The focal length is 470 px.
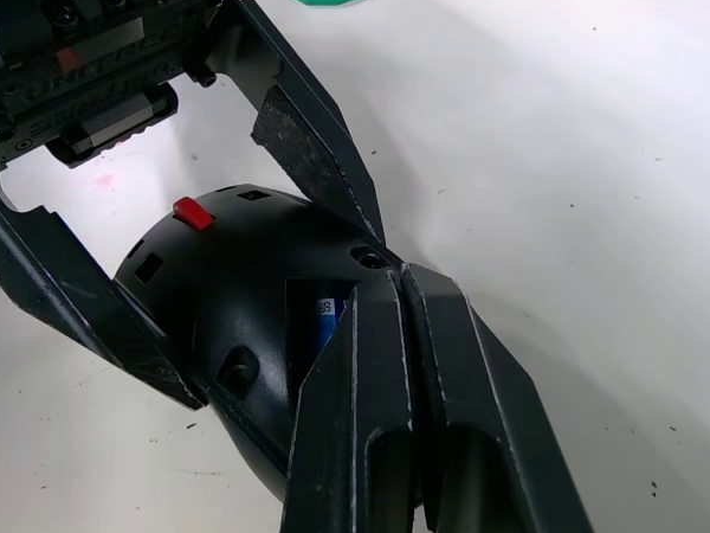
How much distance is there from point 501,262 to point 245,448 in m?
0.10

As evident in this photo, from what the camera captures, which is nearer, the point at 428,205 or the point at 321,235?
the point at 321,235

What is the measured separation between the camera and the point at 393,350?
66mm

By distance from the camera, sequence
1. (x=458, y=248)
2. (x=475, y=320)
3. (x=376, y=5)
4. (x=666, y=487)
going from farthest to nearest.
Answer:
(x=376, y=5) > (x=458, y=248) > (x=666, y=487) > (x=475, y=320)

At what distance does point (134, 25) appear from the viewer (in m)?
0.11

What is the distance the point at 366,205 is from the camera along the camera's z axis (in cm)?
12.6

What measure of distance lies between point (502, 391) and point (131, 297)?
0.09 metres

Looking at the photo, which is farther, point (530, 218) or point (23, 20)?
point (530, 218)

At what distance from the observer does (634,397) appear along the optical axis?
0.12m

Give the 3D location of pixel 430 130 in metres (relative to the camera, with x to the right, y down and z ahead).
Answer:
(0.032, -0.057, 0.195)

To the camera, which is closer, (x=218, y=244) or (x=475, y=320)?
(x=475, y=320)

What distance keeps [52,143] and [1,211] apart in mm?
45

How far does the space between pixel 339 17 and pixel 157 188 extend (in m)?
0.16

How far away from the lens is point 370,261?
0.12 meters

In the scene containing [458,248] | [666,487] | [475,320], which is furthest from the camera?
[458,248]

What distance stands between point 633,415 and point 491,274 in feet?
0.18

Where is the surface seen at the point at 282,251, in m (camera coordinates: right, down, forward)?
(-0.018, -0.004, 0.115)

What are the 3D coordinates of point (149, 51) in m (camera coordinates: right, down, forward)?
(-0.054, -0.056, 0.119)

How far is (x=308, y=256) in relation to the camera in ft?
0.37

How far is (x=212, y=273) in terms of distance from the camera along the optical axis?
0.379 ft

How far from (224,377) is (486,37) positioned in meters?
0.22

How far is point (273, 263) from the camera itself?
0.11 metres

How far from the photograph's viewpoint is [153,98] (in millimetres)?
136
